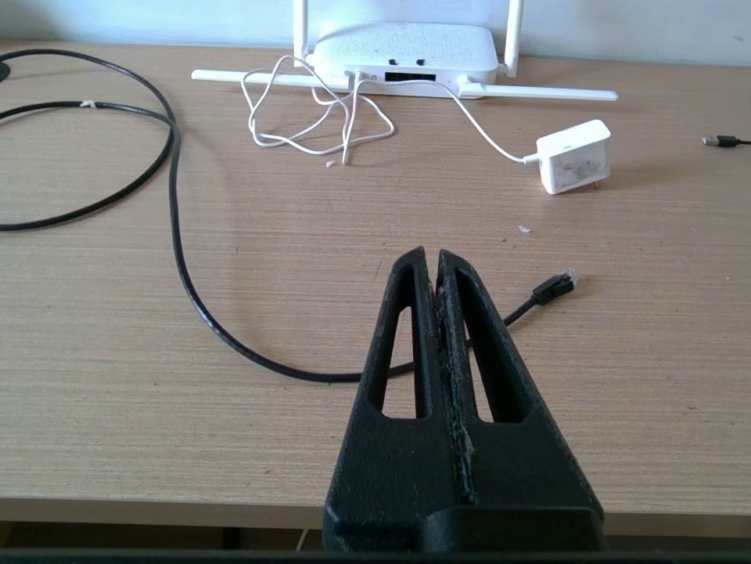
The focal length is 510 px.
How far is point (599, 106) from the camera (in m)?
0.562
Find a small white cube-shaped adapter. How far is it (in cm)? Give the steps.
Position in the image: (573, 151)
Opposite edges: (541, 168), (607, 146)
Span in pixels = √((607 - 541)² + (168 - 146)²) = 70 px
Real span ≈ 5.7 cm
Depth = focal length · real span / span in pixels = 510 · 5.7 / 70 = 41.5 cm
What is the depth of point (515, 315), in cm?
35.1
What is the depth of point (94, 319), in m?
0.347
